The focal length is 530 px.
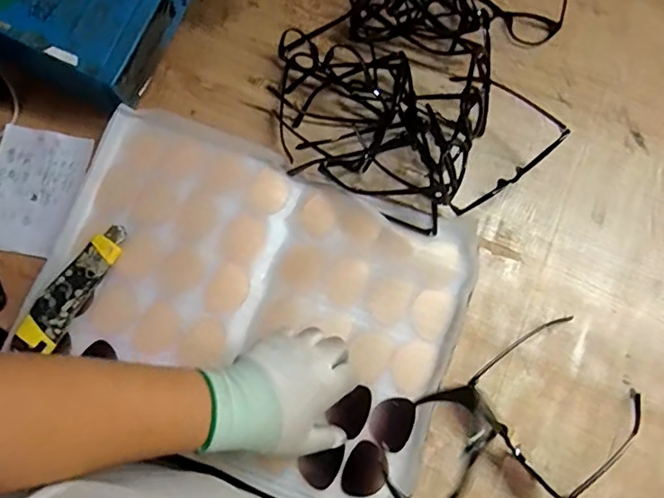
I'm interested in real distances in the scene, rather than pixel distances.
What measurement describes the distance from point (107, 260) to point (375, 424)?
1.042ft

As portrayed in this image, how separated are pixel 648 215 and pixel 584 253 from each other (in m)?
0.089

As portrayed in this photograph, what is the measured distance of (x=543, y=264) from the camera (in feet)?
1.920

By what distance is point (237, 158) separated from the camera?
0.582 metres

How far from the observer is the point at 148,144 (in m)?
0.577

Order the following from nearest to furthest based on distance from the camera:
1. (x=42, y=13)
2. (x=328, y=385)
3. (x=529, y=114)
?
(x=328, y=385), (x=42, y=13), (x=529, y=114)

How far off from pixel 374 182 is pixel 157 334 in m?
0.289

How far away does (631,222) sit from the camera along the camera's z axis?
598 mm

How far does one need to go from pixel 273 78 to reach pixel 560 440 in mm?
517

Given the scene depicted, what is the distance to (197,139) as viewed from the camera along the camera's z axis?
0.586 m

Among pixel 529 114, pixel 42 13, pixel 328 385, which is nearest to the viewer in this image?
pixel 328 385

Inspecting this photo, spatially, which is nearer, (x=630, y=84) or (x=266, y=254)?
(x=266, y=254)

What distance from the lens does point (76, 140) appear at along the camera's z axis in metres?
0.613

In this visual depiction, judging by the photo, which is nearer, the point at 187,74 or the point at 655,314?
the point at 655,314

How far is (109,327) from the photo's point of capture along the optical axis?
530 millimetres

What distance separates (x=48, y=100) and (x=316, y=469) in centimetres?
54.6

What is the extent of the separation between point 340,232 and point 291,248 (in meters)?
0.054

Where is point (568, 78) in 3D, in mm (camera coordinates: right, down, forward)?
(283, -204, 632)

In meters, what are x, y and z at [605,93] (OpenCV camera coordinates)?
(0.327, -0.186, 0.630)

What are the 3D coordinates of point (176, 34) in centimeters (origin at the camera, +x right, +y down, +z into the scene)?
(-18.8, -26.0, 63.7)

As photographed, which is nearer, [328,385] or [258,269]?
[328,385]

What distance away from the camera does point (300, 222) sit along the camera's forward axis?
0.562 m

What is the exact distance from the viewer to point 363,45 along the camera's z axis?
0.632m
